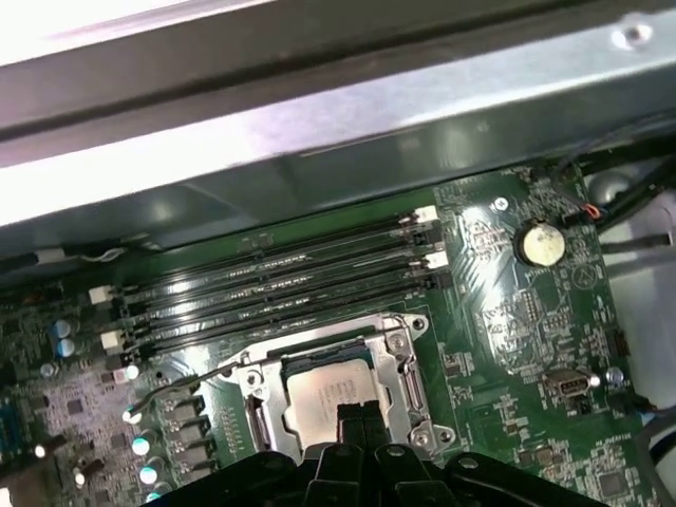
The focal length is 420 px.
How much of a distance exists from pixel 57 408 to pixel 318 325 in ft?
0.430

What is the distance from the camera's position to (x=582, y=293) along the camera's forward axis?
0.665ft

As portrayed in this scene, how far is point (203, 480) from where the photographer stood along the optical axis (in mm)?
97

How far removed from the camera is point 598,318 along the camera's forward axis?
0.203m

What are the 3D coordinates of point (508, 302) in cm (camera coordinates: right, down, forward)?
(8.3, 2.2, 20.2)

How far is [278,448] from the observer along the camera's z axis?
193 mm

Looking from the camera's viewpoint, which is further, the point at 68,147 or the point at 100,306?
the point at 100,306

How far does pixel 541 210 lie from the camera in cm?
20.2

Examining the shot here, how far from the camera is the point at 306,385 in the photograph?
19.2cm

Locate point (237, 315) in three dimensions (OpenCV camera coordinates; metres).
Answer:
(-0.047, 0.027, 0.199)

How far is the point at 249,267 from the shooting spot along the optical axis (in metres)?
0.198

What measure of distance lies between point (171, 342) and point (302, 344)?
0.062 meters

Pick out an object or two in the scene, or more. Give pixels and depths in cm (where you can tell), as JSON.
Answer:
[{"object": "case wall", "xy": [350, 137], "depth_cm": 5.2}, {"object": "thin wire locking lever", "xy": [209, 374]}, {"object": "cpu cover", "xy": [399, 358], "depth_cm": 19.6}]

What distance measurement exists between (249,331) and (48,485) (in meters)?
0.118

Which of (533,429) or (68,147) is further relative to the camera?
(533,429)

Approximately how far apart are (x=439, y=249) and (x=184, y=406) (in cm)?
13.8

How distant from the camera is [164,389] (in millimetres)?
196

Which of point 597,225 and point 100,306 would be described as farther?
point 597,225
